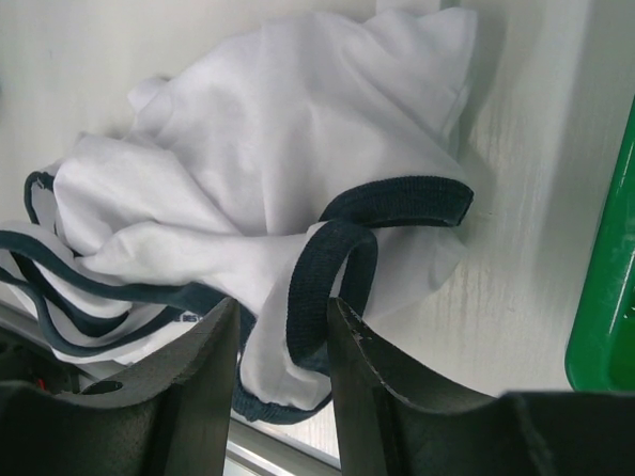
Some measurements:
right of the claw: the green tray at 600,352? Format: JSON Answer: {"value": true}
